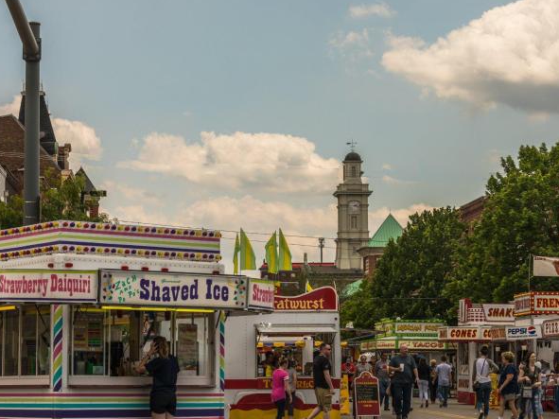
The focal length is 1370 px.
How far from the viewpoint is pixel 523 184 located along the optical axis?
62.7 m

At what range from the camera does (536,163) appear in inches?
2591

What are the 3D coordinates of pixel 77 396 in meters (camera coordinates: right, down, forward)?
(-2.54, 2.35, 17.23)

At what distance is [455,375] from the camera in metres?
70.0

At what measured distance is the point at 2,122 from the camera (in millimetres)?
79571

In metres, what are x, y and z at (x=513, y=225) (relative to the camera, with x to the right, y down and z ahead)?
(10.64, 0.73, 62.55)

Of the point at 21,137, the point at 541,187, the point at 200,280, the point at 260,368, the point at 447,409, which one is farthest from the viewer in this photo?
the point at 21,137

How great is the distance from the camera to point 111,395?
689 inches

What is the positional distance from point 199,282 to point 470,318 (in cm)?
3265

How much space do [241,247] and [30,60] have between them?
24.4 m

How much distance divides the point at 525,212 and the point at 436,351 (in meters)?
11.6

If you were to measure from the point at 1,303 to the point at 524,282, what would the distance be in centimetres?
4664

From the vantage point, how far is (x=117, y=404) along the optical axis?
17557 mm

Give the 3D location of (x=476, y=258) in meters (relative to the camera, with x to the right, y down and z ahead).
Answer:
(9.32, 2.33, 65.03)

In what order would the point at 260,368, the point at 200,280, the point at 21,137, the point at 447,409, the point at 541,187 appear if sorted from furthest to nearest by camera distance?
the point at 21,137 → the point at 541,187 → the point at 447,409 → the point at 260,368 → the point at 200,280

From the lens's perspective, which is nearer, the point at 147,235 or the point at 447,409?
the point at 147,235

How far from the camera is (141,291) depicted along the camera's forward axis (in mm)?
17190

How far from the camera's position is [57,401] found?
1710 centimetres

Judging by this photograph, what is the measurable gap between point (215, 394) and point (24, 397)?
257 centimetres

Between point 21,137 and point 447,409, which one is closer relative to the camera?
point 447,409

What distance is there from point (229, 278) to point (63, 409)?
2.72m

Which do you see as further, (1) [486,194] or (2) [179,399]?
(1) [486,194]

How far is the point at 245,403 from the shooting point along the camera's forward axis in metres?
32.1
